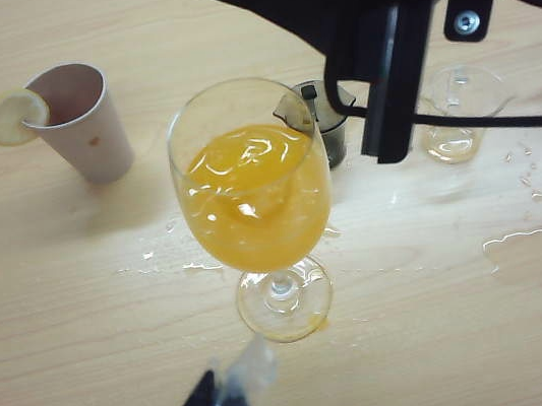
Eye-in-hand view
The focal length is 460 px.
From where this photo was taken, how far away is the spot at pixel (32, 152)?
19in

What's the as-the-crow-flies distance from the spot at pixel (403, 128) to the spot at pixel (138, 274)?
11in

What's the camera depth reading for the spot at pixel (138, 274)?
15in

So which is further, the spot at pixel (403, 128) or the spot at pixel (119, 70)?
The spot at pixel (119, 70)

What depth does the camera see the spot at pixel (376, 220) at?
15in

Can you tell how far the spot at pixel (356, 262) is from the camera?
15in

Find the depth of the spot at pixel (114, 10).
23in

